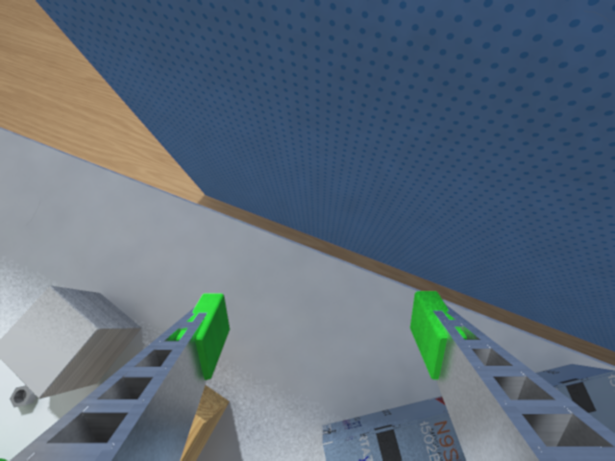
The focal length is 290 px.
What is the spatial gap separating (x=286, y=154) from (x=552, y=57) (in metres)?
0.426

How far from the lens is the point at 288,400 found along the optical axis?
0.202m

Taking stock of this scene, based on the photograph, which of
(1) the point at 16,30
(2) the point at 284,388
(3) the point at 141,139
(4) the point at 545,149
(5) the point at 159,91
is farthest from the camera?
(1) the point at 16,30

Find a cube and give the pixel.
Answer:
(66, 341)

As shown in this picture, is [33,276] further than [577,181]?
No

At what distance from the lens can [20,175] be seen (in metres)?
0.265

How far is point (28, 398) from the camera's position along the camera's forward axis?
0.202 metres

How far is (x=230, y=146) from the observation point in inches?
26.25

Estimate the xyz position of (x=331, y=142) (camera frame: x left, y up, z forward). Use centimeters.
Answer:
(-4.0, 15.0, 49.9)

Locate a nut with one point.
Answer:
(18, 397)

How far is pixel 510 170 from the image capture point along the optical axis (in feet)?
1.297

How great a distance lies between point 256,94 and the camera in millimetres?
460

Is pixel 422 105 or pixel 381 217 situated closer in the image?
pixel 422 105

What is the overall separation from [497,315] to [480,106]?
0.898 metres

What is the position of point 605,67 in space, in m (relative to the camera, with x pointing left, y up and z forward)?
(-0.251, 0.137, 0.246)

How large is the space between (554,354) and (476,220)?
382 mm

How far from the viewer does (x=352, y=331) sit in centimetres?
21.4

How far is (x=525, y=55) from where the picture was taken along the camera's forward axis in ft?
0.857

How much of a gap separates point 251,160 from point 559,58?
1.849 ft
